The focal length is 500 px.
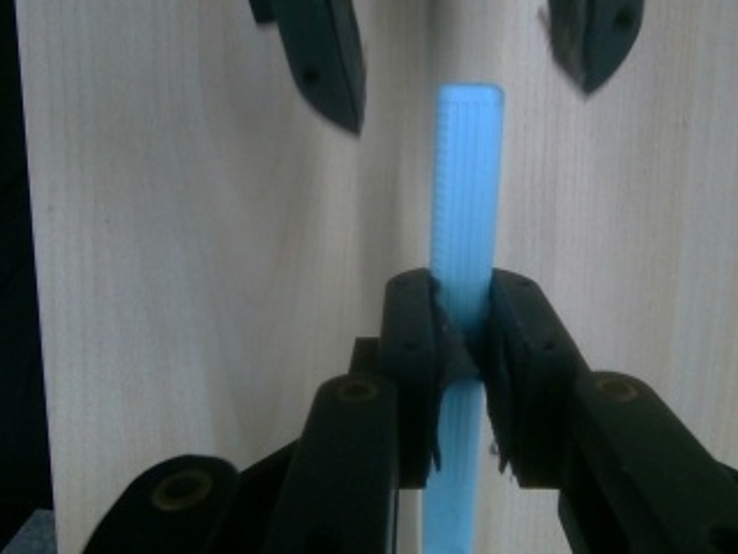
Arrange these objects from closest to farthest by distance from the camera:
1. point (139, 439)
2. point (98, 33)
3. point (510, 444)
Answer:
1. point (510, 444)
2. point (98, 33)
3. point (139, 439)

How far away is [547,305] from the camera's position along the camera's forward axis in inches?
3.13

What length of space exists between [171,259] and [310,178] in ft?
0.157

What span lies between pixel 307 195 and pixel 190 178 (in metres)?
0.034

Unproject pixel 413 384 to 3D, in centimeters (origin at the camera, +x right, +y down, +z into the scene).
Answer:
(0.6, 1.5, 6.9)

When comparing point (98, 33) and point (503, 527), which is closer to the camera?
point (98, 33)

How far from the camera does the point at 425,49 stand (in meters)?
0.141

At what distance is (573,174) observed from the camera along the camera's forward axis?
146 millimetres

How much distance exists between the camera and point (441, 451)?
9.6 centimetres

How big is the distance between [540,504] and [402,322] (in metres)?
0.126

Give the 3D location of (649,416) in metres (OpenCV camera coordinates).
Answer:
(0.034, 0.017, 0.059)

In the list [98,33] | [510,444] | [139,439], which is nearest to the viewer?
[510,444]

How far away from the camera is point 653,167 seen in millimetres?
145

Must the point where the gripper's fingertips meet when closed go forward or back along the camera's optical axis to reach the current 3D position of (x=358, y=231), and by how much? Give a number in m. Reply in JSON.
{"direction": "forward", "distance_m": 0.039}

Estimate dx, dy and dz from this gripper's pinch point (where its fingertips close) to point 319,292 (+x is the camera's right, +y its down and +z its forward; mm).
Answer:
(-33, -2, 43)

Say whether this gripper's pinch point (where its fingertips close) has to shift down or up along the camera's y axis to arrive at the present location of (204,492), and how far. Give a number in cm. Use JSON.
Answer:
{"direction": "down", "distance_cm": 1.7}

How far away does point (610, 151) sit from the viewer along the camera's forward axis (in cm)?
14.4

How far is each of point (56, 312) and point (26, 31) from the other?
7.9 cm

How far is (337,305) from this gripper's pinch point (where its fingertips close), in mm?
52

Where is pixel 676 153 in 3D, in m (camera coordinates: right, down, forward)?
(0.093, -0.038, 0.144)

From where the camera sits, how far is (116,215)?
15.2 centimetres

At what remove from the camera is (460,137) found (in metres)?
0.080

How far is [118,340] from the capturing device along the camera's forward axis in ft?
0.522

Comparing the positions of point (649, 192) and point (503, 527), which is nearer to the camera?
point (649, 192)

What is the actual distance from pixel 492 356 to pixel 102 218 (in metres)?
0.123

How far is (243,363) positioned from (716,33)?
6.79 inches

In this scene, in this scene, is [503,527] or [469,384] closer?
[469,384]
